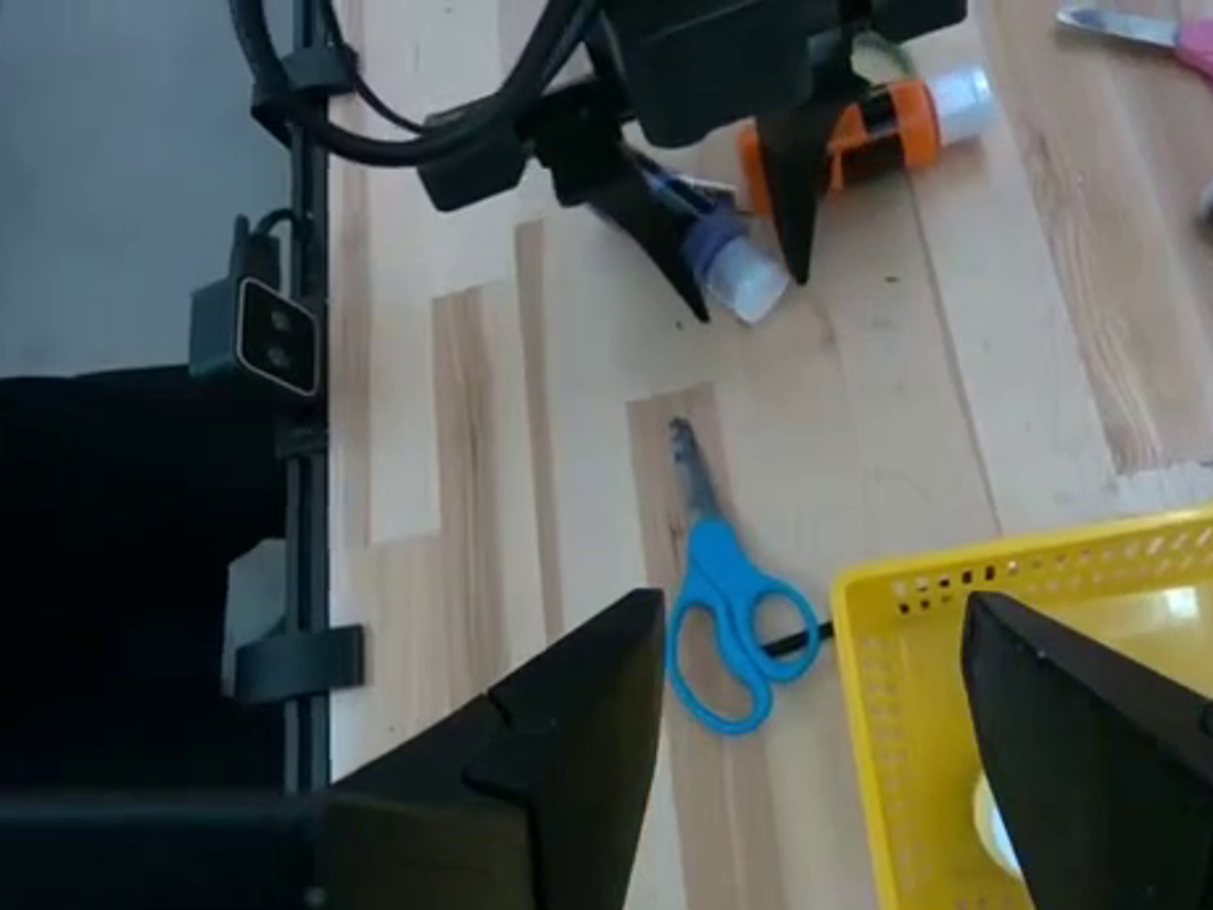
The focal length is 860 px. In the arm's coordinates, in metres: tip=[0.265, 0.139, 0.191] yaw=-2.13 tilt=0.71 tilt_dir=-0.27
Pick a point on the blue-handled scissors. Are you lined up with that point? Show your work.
Blue-handled scissors: pixel (726, 589)
Spot straight below the gripper: (904, 708)
Offset right in the picture ≈ -0.063 m
Offset up in the picture ≈ 0.043 m
Picture right, in the arm's axes = (cos(yaw), sin(yaw)) = (cos(-2.13), sin(-2.13)) = (-0.531, -0.848)
Picture up, in the arm's axes = (-sin(yaw), cos(yaw)) = (0.848, -0.531)
Move = offset right * picture right + offset up * picture up = -0.063 * (-0.531, -0.848) + 0.043 * (0.848, -0.531) = (0.070, 0.031) m
New position = tip + move = (0.265, 0.139) + (0.070, 0.031) = (0.335, 0.170) m
Distance to move = sqrt(0.070^2 + 0.031^2) = 0.077 m
Lined up (within 0.02 m)? 0.077 >= 0.02, so no
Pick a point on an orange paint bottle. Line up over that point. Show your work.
Orange paint bottle: pixel (913, 117)
Spot straight below the gripper: (904, 708)
Offset right in the picture ≈ 0.017 m
Offset up in the picture ≈ 0.220 m
Picture right, in the arm's axes = (cos(yaw), sin(yaw)) = (cos(-2.13), sin(-2.13)) = (-0.531, -0.848)
Picture up, in the arm's axes = (-sin(yaw), cos(yaw)) = (0.848, -0.531)
Move = offset right * picture right + offset up * picture up = 0.017 * (-0.531, -0.848) + 0.220 * (0.848, -0.531) = (0.178, -0.131) m
New position = tip + move = (0.265, 0.139) + (0.178, -0.131) = (0.443, 0.008) m
Distance to move = sqrt(0.178^2 + (-0.131)^2) = 0.221 m
Lined up before moving (within 0.02 m)? 0.221 >= 0.02, so no
